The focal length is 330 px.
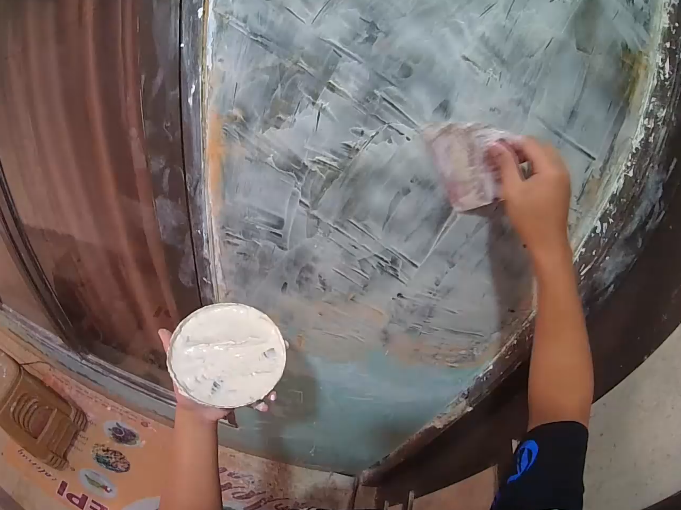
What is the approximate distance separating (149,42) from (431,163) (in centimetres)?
41.2

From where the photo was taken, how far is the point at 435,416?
31.03 inches

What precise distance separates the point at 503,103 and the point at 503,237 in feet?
0.62

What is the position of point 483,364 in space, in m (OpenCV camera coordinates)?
(0.308, 0.227, 0.620)

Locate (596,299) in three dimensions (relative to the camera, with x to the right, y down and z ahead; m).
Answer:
(0.419, 0.068, 0.406)

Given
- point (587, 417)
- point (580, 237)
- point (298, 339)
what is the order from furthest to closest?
point (298, 339) > point (580, 237) > point (587, 417)

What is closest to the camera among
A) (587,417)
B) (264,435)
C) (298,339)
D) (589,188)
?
(587,417)

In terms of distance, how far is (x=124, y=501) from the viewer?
92.0 cm

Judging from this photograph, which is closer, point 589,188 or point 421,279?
point 589,188

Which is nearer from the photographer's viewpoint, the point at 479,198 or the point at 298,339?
the point at 479,198

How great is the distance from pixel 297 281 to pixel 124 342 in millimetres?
1465

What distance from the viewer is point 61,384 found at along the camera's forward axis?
1.22 meters

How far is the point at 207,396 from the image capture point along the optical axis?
345 mm

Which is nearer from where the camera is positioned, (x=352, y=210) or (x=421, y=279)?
(x=352, y=210)

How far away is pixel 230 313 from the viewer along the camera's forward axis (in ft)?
1.38

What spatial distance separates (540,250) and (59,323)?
4.678ft

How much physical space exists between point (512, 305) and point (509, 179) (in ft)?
0.95

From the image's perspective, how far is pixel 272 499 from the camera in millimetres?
1141

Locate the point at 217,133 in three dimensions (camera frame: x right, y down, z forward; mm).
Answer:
(-159, -162, 390)

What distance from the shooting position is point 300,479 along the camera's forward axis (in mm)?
1268

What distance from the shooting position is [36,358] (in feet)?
4.30

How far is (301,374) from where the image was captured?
2.390ft

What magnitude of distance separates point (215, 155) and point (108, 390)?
1.38m
